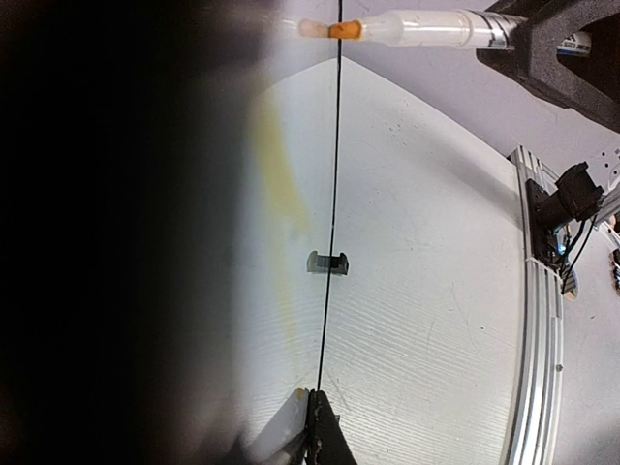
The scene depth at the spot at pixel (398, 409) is 28.8 cm.
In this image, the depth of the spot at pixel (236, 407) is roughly 24.6 cm.
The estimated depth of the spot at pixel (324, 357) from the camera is 29.5 cm.
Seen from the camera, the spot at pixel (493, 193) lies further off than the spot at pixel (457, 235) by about 7.8 cm.
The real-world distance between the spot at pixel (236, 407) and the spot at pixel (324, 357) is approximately 9.4 cm.
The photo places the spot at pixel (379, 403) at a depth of 28.6 cm.
